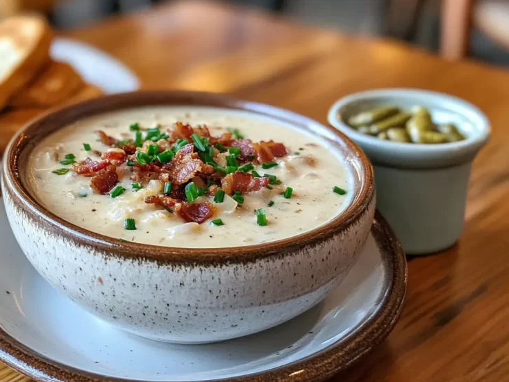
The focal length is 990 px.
Could you estimate how far the speckled stoneware bowl at (186, 273) is from the camera?
The depth is 37.1 centimeters.
How much distance lies between the speckled stoneware bowl at (186, 273) and the toasted baguette slice at (3, 57), point to point?
I get 28.0 centimeters.
How wide must the gripper open to fit around the speckled stoneware bowl at (186, 273)?
It's about 13.3 centimeters across.
